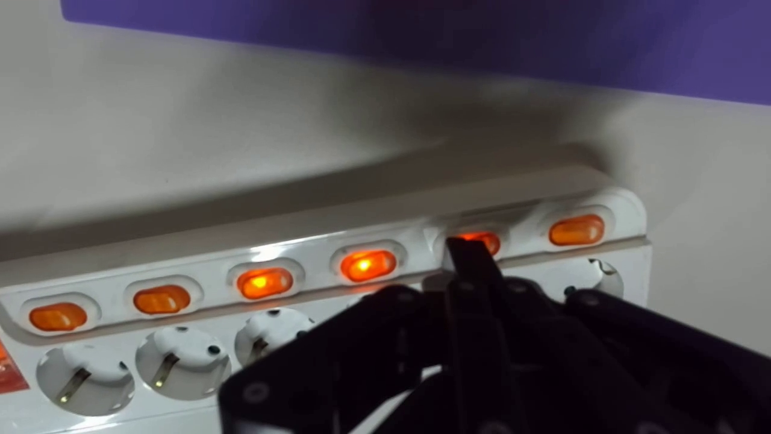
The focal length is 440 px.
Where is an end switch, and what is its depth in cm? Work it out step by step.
Pixel: (577, 229)
Edge pixels: (548, 233), (605, 228)
Span in the image = sqrt((605 - 548)^2 + (233 - 228)^2) = 57 px
Actual span: about 2.3 cm
Depth = focal length * actual span / span in the image = 440 * 2.3 / 57 = 17.8 cm
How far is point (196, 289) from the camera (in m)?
0.17
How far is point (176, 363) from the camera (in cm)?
19.3
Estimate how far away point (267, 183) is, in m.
0.20
